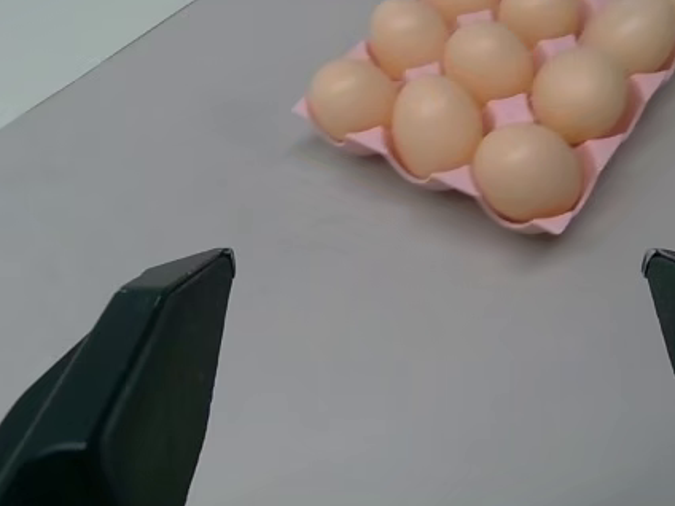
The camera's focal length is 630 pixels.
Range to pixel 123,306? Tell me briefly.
It's 7.5 cm away.

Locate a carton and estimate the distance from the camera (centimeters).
557,220, 22.4 cm

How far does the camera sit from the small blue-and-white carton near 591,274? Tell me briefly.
I can't see the small blue-and-white carton here.

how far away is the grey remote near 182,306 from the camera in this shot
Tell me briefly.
I don't see the grey remote anywhere in the frame.

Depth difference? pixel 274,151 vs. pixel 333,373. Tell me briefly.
Around 7.7 cm deeper.

